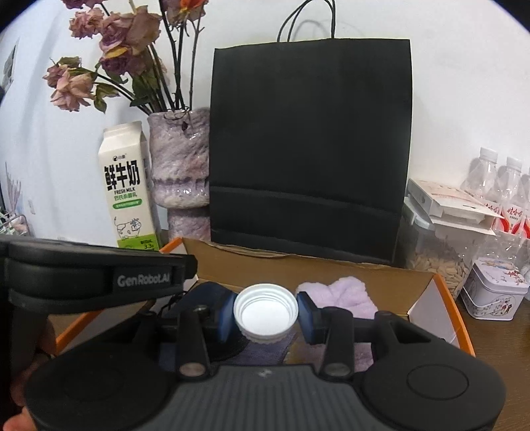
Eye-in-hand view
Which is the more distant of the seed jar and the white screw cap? the seed jar
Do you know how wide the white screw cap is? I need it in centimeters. 3.2 cm
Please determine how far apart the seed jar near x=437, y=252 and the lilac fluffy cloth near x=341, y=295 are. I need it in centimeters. 17.2 cm
